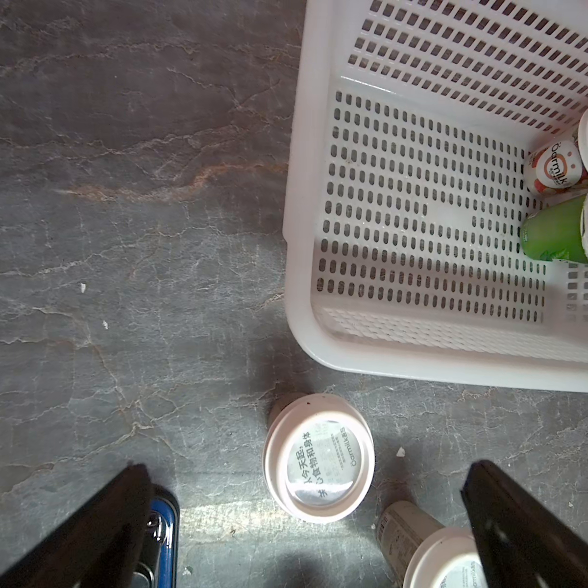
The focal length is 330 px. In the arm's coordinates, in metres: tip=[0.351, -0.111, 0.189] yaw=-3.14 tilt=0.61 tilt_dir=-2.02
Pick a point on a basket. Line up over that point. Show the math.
Basket: pixel (440, 221)
Spot straight below the gripper: (244, 376)
Gap right in the image ≈ 0.183 m
Gap up in the image ≈ 0.130 m
Image right, in the arm's axes = (cos(yaw), sin(yaw)) = (cos(-3.14), sin(-3.14)) = (-1.000, -0.002)
Image up, in the arm's axes = (-sin(yaw), cos(yaw)) = (0.002, -1.000)
Move = gap right × image right + gap up × image up = 0.183 × (-1.000, -0.002) + 0.130 × (0.002, -1.000) = (-0.183, -0.130) m
Goal = tip + move = (0.351, -0.111) + (-0.183, -0.130) = (0.168, -0.241) m
Distance to move = √((-0.183)² + (-0.130)²) = 0.224 m
Already lined up (within 0.02 m)? 0.224 ≥ 0.02, so no
